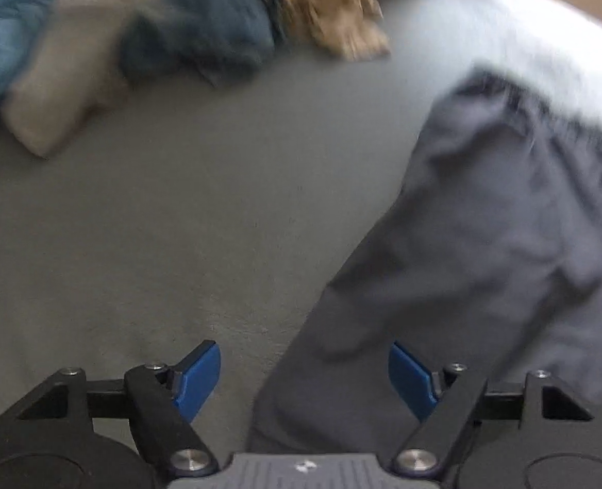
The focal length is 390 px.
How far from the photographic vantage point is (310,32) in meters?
0.446

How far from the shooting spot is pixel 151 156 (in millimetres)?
350

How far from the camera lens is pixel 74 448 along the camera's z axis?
0.055 metres

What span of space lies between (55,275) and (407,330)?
299 mm

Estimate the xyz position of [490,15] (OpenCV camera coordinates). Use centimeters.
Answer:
(34.9, -42.9, 55.9)

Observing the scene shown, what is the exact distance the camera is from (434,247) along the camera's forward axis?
11.87 inches

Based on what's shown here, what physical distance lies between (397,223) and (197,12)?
1.055 ft

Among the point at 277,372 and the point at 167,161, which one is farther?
the point at 167,161

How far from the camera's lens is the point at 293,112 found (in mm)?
389

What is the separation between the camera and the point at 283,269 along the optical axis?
0.988 ft

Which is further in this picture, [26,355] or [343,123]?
[343,123]

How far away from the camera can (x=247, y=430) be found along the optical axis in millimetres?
241

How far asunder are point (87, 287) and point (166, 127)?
18.3 centimetres

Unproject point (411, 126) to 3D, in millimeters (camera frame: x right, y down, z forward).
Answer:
(117, -127, 388)

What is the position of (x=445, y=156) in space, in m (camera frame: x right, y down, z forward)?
(0.135, -0.084, 0.338)

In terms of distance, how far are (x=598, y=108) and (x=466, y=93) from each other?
286 mm

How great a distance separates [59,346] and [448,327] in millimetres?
311

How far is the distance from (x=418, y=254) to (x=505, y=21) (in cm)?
57.1

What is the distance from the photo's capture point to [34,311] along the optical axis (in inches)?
10.73

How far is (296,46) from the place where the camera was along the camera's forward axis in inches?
17.78
